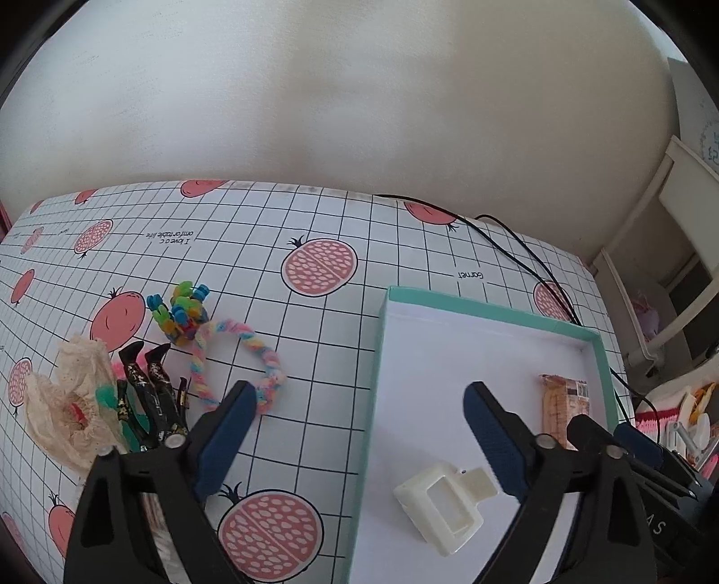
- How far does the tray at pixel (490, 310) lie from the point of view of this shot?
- About 0.204 m.
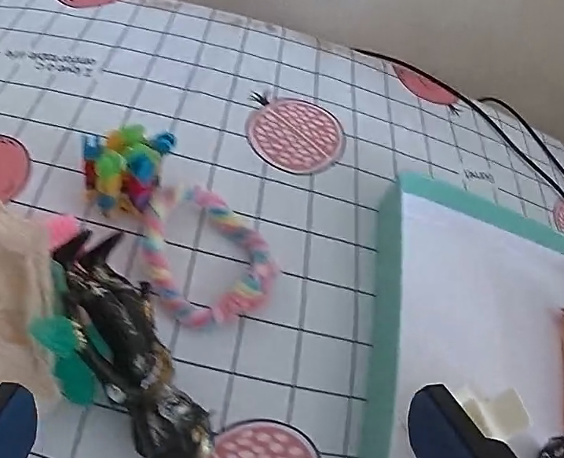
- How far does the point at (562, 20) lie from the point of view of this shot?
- About 0.391 m.
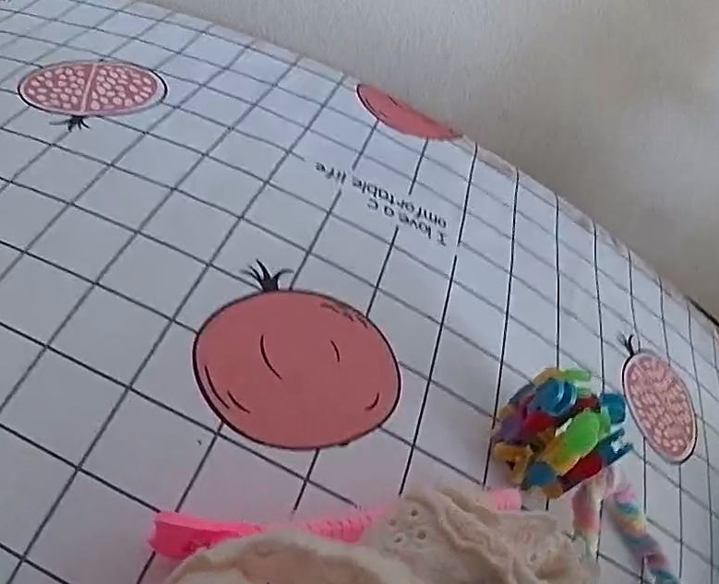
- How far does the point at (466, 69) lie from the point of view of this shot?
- About 0.388 m.
